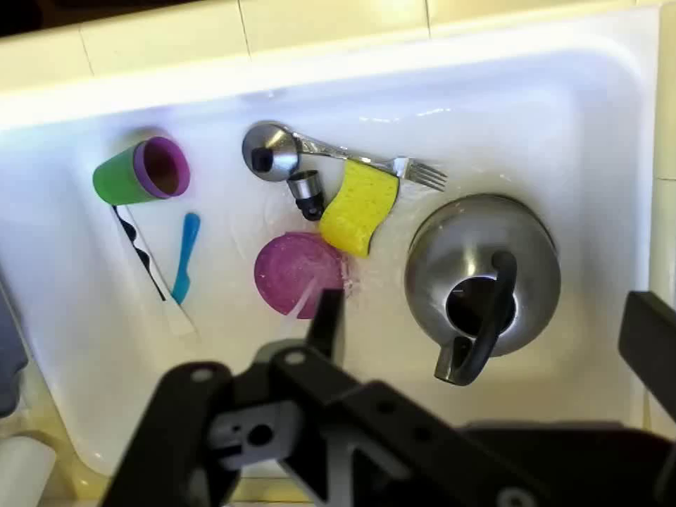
### How much distance separates the camera from the fork @ (417, 171), in centimetres? No need to be exact.
63cm or so.

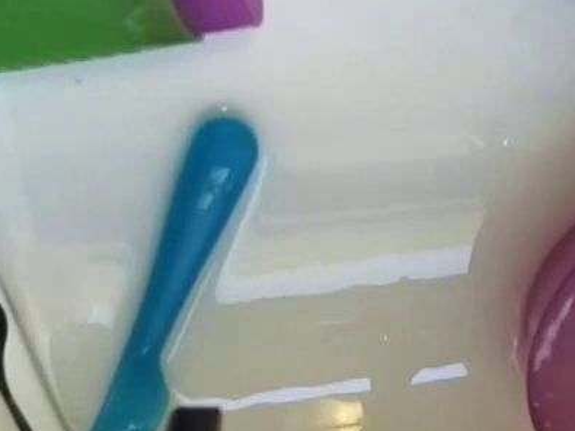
### How much distance separates the camera from the blue utensil @ (173, 290), in centimetres? No need to be exact.
38cm or so.

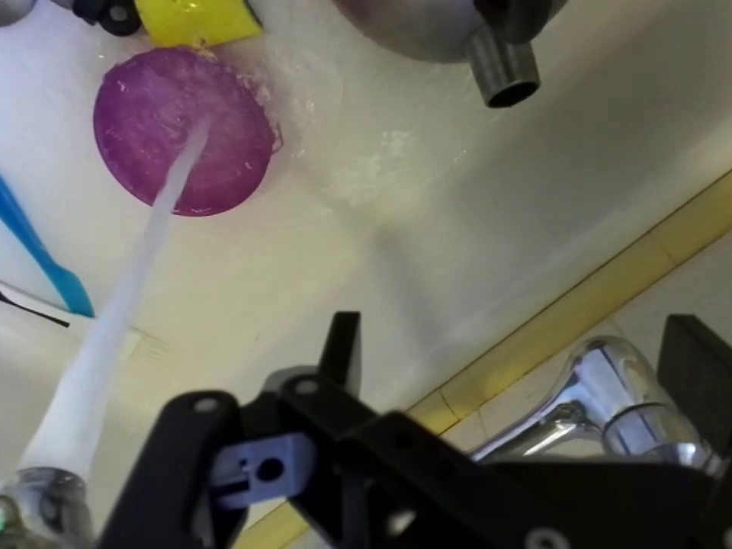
### How much distance separates the camera from the purple bowl @ (141, 115), in centimetres? No need to be exact.
40cm or so.

